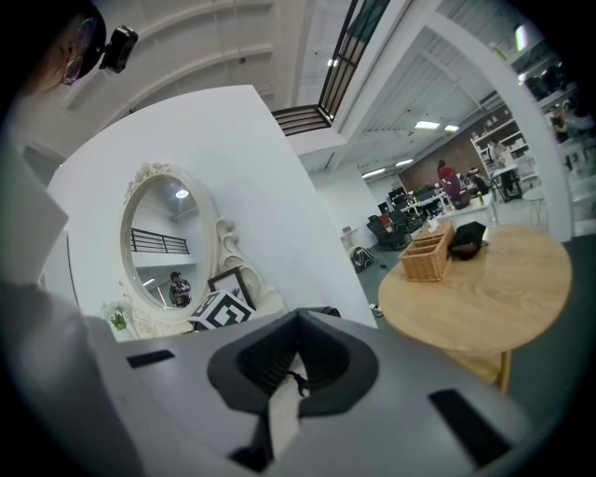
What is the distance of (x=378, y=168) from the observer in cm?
394.3

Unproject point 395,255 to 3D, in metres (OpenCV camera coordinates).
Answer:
(2.019, 0.345, 2.605)

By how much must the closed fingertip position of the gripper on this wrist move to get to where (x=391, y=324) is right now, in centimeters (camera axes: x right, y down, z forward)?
(23.0, 15.3, 16.6)

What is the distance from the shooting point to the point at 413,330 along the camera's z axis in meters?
0.216

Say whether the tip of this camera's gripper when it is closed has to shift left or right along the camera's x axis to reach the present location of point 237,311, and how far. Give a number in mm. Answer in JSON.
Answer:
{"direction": "left", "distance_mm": 87}

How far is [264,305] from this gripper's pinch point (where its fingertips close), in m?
0.368

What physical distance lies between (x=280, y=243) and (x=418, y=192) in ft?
15.966

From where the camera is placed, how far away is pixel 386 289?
0.425 meters

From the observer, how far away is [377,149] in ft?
10.277

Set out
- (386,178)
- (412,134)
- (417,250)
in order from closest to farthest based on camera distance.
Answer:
(417,250)
(412,134)
(386,178)

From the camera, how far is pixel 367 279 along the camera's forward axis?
7.444ft

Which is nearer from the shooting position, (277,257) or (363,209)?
(277,257)

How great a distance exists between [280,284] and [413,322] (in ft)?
1.371

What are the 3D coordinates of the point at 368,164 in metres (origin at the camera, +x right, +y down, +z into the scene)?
(2.187, -2.365, 3.871)

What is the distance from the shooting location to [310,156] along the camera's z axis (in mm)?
2354

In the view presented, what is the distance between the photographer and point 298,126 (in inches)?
87.81

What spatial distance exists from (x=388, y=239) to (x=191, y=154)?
12.711 ft

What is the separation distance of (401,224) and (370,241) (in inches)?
36.92

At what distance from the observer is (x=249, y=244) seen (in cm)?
50.3

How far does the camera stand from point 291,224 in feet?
1.754

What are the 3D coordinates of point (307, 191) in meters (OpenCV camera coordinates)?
(0.036, -0.198, 0.563)

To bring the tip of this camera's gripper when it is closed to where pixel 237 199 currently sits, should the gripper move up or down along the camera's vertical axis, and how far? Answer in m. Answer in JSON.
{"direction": "up", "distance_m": 0.207}

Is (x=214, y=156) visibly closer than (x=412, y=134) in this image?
Yes

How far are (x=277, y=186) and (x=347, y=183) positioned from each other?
3558 millimetres

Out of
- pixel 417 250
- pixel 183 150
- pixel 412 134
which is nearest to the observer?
pixel 417 250

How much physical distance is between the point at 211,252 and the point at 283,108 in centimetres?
320.0

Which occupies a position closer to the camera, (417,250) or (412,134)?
(417,250)
